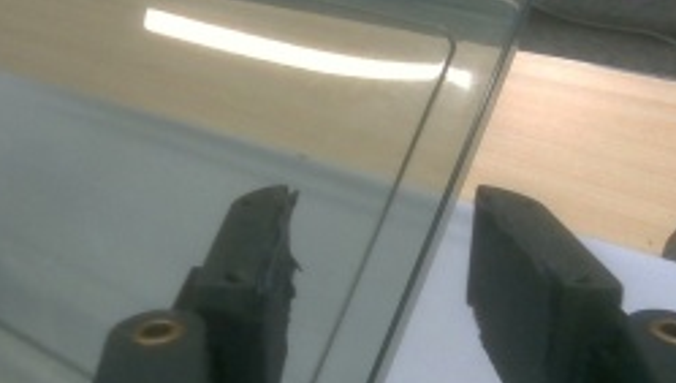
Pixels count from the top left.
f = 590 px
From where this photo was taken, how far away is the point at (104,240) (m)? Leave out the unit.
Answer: 0.213
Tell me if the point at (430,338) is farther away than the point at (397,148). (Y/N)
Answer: N
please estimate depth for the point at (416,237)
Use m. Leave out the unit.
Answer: 0.197
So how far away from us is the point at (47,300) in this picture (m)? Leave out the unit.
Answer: 0.201
